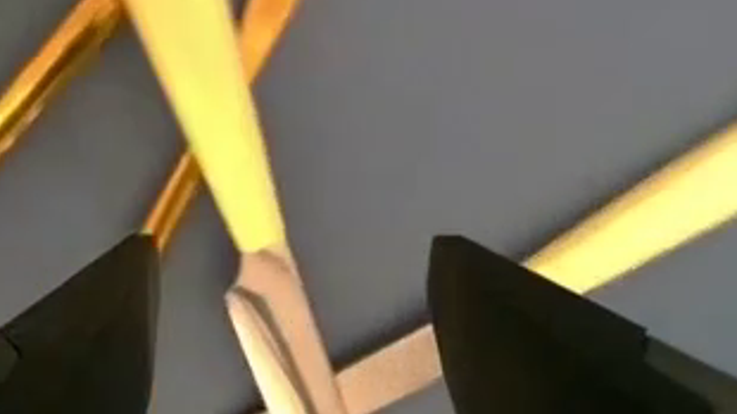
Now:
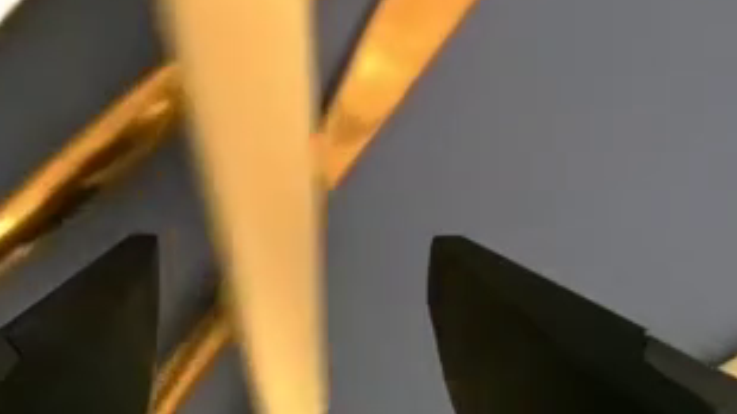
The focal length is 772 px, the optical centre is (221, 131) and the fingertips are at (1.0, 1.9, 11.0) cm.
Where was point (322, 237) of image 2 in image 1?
[256, 111]
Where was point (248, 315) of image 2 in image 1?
[208, 174]
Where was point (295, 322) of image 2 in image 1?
[248, 180]
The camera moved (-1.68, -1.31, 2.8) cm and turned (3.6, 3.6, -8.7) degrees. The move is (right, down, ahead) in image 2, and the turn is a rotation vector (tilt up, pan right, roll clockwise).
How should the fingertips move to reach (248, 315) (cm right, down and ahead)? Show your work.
Same point in image 1: (208, 174)
Lens distortion: small
Corrected for the turn = (208, 174) rotated by (-3.6, -3.6, 8.7) degrees = (149, 217)
Disparity in x = 149 − 248 = -99 px
Pixels from centre = 149 − 221 = -72 px
Depth = (focal length × move right − pixels from centre × move ahead) / disparity = (772 × (-1.68) − (-72) × 2.8) / (-99) = (-1296.96 − (-201.6)) / (-99) = -1095.36 / (-99) = 11.1 cm
Right of the camera = (x − centre x) × depth / focal length = (248 − 221) × 11.1 / 772 = 0.4 cm
Down from the camera = (y − centre y) × depth / focal length = (315 − 131) × 11.1 / 772 = 2.6 cm
Offset = (right, down, depth) − fingertips = (0.4, 2.6, 11.1) − (1.0, 1.9, 11.0) = (-0.6, 0.7, 0.1) cm
Between the fingers? yes
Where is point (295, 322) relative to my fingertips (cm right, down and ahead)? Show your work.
Same point in image 1: (248, 180)
Lens distortion: small
Corrected for the turn = (248, 180) rotated by (-3.6, -3.6, 8.7) degrees = (188, 229)
Disparity in x = 188 − 295 = -107 px
Pixels from centre = 188 − 221 = -33 px
Depth = (focal length × move right − pixels from centre × move ahead) / disparity = (772 × (-1.68) − (-33) × 2.8) / (-107) = (-1296.96 − (-92.4)) / (-107) = -1204.56 / (-107) = 11.3 cm
Right of the camera = (x − centre x) × depth / focal length = (295 − 221) × 11.3 / 772 = 1.1 cm
Down from the camera = (y − centre y) × depth / focal length = (322 − 131) × 11.3 / 772 = 2.8 cm
Offset = (right, down, depth) − fingertips = (1.1, 2.8, 11.3) − (1.0, 1.9, 11.0) = (0.1, 0.9, 0.3) cm
Between the fingers? yes
